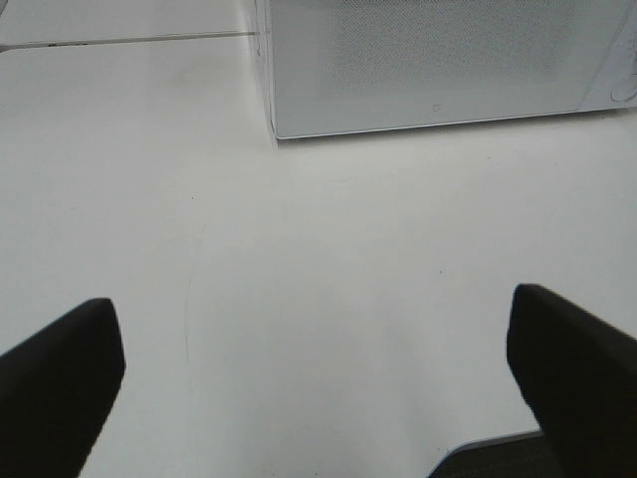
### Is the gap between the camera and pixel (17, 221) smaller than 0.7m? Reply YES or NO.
YES

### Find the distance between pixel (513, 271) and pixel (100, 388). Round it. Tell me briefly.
I'd say 0.40m.

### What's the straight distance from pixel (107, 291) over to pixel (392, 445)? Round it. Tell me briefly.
That's roughly 0.26m.

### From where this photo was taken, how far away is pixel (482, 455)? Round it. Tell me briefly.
I'd estimate 0.34m.

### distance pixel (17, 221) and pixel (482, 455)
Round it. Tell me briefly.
roughly 0.44m

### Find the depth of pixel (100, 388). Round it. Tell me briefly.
That's 0.11m.

